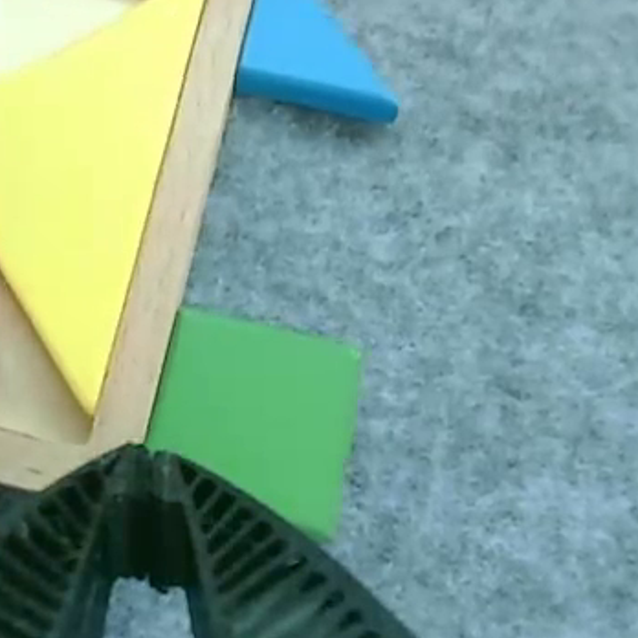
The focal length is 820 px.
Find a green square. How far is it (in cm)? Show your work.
Location: (257, 398)
Opposite edges: (157, 401), (350, 444)
Apparent span = √((350 − 157)² + (444 − 401)²) = 198 px
True span ≈ 3.5 cm
Depth = focal length × true span ÷ apparent span = 820 × 3.5 ÷ 198 = 14.5 cm
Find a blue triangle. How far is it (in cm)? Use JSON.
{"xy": [301, 59], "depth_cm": 17.2}
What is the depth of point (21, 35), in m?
0.178
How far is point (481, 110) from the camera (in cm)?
18.0
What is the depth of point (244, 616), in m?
0.085
